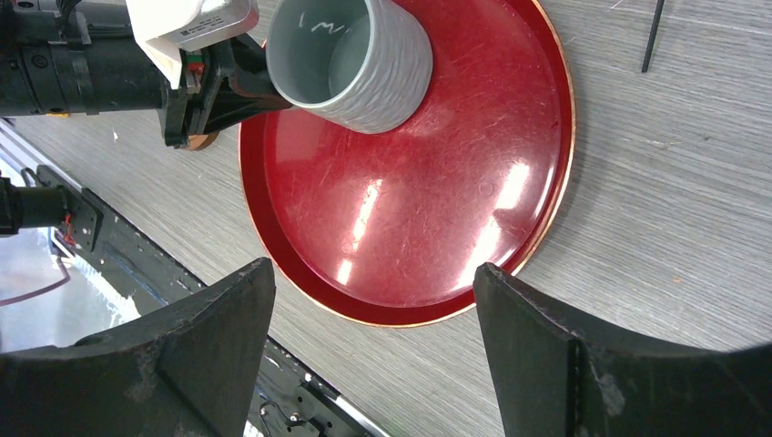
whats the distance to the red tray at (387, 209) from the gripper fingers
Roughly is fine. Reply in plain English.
Looks like 20 cm.

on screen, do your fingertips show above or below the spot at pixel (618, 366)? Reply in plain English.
The fingertips appear above the spot at pixel (618, 366) in the shot.

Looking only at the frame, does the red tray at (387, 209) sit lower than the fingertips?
No.

